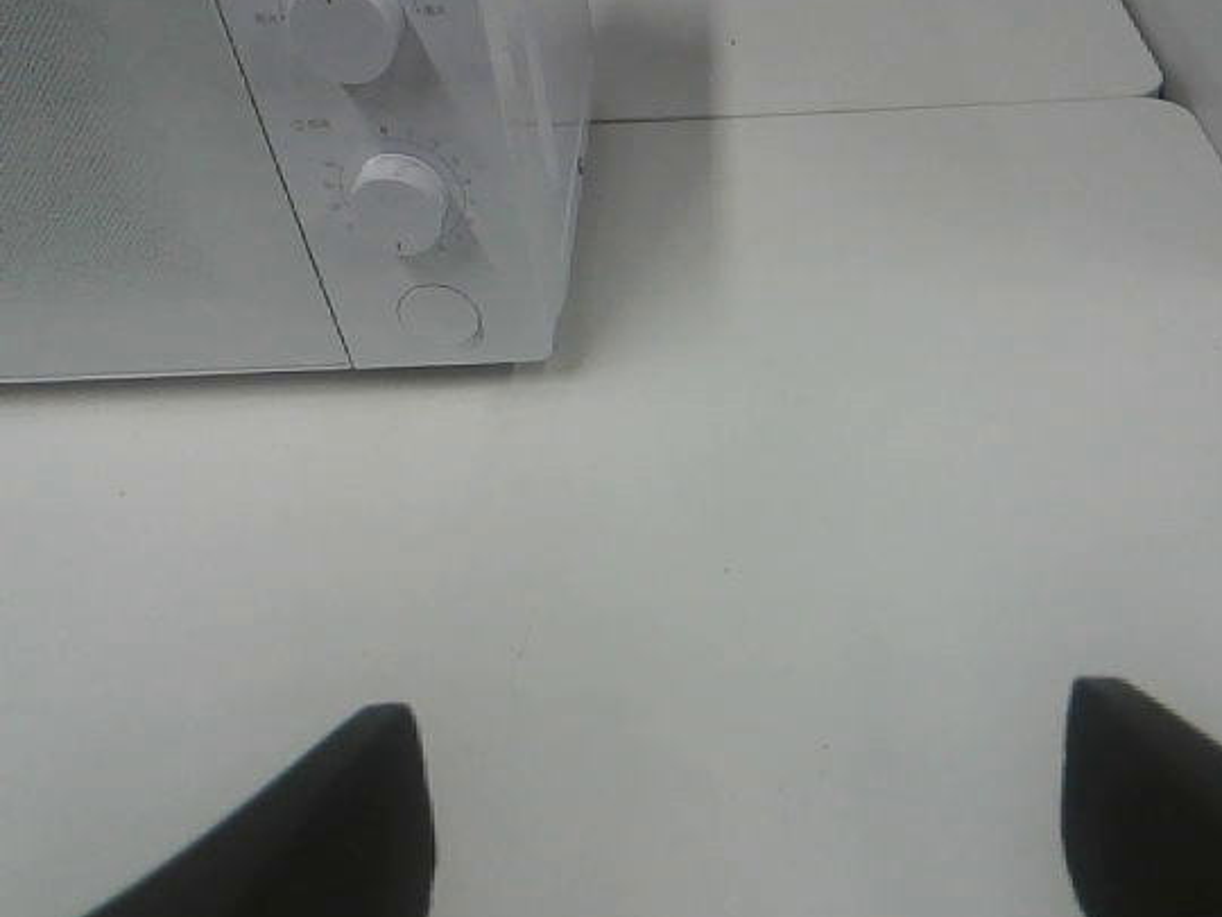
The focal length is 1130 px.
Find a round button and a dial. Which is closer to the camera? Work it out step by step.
Round button: pixel (440, 313), depth ≈ 49.9 cm
Dial: pixel (345, 16), depth ≈ 38.3 cm
Compare the depths: 38.3 < 49.9
Answer: dial
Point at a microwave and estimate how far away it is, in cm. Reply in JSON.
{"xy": [268, 170], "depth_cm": 44.0}
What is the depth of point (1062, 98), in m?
0.681
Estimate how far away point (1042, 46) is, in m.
0.721
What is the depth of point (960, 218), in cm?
59.9
